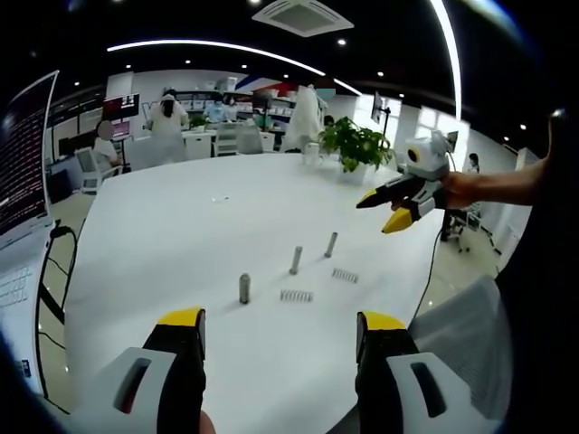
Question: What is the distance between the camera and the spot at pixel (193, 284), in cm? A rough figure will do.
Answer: The camera is 29 centimeters from the spot at pixel (193, 284).

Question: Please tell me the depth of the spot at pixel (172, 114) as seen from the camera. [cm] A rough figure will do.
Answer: Roughly 178 centimeters.

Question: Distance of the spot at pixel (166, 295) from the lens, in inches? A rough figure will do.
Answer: Maybe 10 inches.

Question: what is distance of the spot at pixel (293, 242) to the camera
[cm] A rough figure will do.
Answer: Estimated at 43 centimeters.

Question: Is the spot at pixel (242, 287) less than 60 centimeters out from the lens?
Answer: Yes

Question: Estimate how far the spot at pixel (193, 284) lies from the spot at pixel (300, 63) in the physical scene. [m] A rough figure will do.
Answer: That's roughly 5.47 meters.

